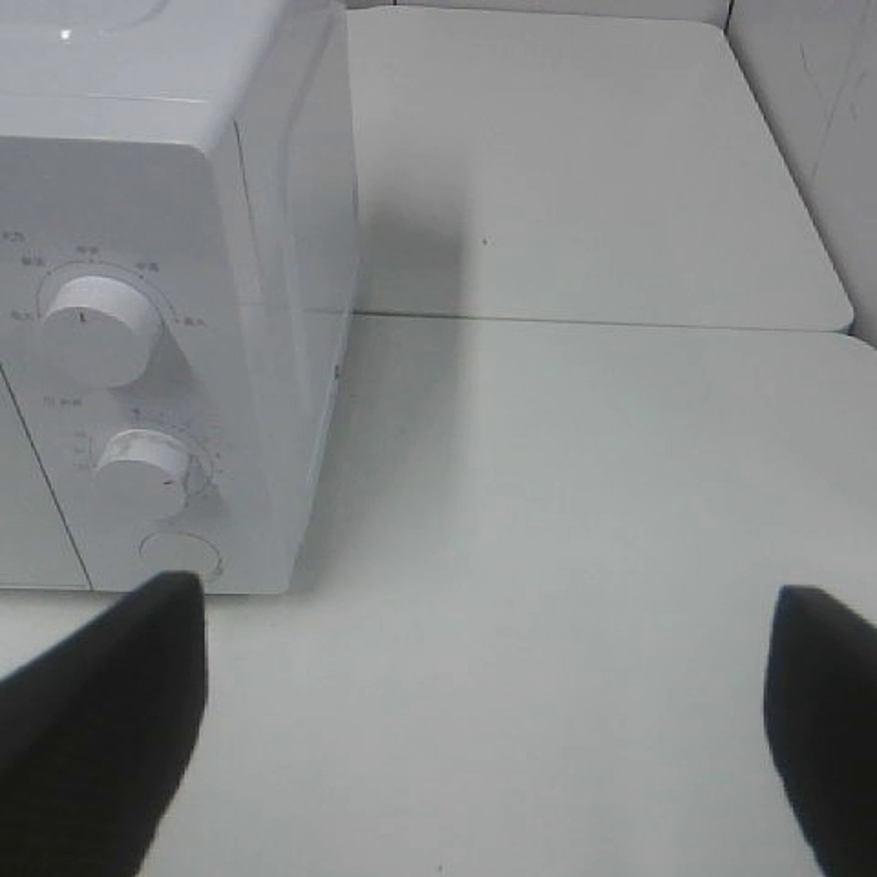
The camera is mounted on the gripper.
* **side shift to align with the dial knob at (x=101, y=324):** 130 mm to the left.
